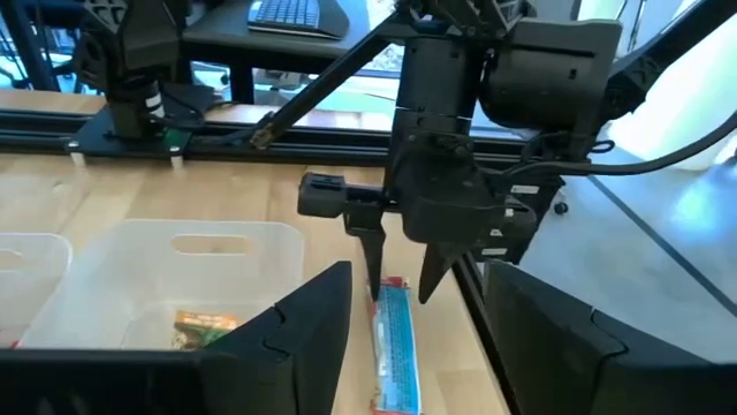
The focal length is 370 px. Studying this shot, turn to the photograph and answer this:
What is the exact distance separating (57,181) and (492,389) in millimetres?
489

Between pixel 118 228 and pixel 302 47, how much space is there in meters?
0.55

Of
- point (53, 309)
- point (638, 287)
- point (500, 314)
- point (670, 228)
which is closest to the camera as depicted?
point (500, 314)

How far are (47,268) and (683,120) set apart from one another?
10.031ft

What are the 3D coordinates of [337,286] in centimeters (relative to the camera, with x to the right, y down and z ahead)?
(-0.8, 1.7, 8.7)

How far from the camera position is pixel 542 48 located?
23.0 cm

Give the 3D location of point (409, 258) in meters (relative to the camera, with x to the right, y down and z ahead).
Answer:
(0.039, 0.050, 0.392)

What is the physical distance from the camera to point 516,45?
0.23 m

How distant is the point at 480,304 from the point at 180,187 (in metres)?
0.35

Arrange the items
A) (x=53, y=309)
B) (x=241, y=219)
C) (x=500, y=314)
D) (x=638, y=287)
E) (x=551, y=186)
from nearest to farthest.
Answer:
(x=500, y=314) < (x=53, y=309) < (x=241, y=219) < (x=551, y=186) < (x=638, y=287)

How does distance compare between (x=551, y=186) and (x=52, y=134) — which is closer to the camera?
(x=52, y=134)

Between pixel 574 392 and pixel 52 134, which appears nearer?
pixel 574 392

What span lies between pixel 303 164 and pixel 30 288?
1.000 ft

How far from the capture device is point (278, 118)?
0.46m

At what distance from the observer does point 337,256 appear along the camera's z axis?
380 millimetres

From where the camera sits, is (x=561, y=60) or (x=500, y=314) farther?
(x=561, y=60)

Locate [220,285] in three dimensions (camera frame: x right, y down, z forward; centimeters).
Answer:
(-12.6, 6.2, 30.9)

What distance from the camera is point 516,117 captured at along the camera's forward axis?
24.6 centimetres

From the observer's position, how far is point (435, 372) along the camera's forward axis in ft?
0.97

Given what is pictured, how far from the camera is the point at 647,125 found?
242.4 centimetres

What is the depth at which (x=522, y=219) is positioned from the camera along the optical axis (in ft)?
0.95

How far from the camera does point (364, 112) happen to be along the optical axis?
623 mm

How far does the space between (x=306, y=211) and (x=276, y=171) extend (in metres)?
0.23
